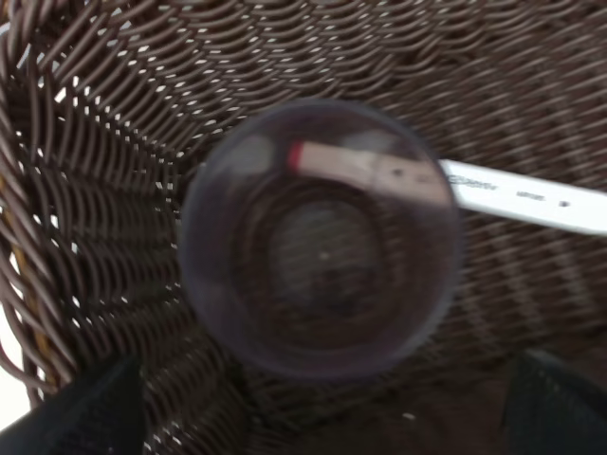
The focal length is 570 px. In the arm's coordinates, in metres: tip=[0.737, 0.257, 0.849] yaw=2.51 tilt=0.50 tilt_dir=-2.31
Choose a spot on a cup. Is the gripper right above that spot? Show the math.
Cup: at (320, 240)
Spot straight below the gripper: (317, 358)
Error right in the picture ~ 0.009 m
Error up in the picture ~ 0.037 m
Picture right, in the arm's axes = (cos(yaw), sin(yaw)) = (cos(2.51), sin(2.51)) = (-0.807, 0.590)
Picture up, in the arm's axes = (-sin(yaw), cos(yaw)) = (-0.590, -0.807)
Move = error right * picture right + error up * picture up = 0.009 * (-0.807, 0.590) + 0.037 * (-0.590, -0.807) = (-0.029, -0.025) m
Goal = tip + move = (0.737, 0.257) + (-0.029, -0.025) = (0.708, 0.232) m
Distance to move = sqrt((-0.029)**2 + (-0.025)**2) = 0.038 m
Lined up (within 0.02 m)? 0.038 >= 0.02, so no
